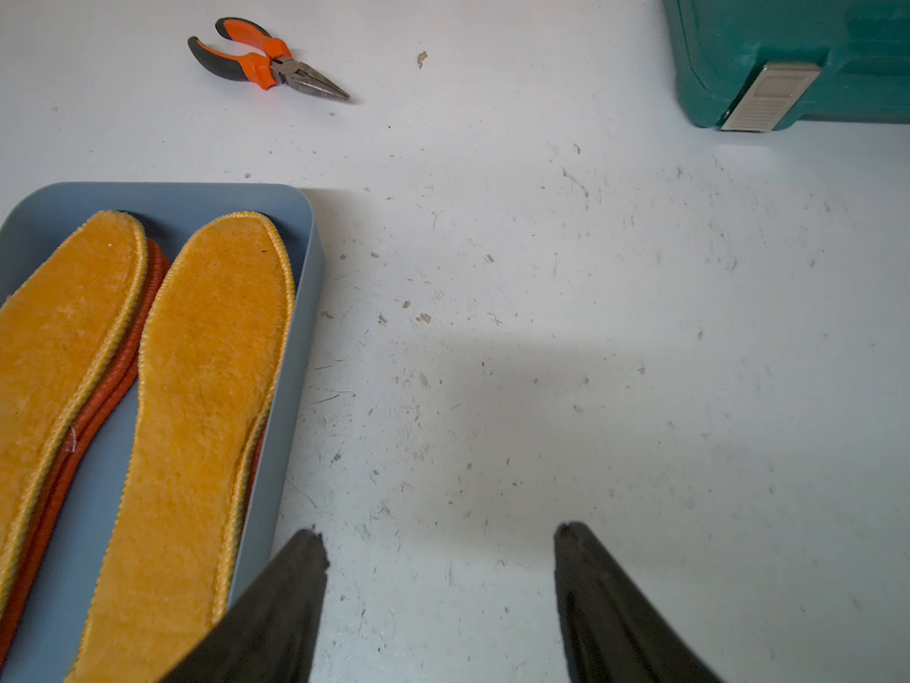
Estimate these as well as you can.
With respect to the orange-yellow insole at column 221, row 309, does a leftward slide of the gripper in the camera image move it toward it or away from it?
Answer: Toward it
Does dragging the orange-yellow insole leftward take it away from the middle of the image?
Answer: Yes
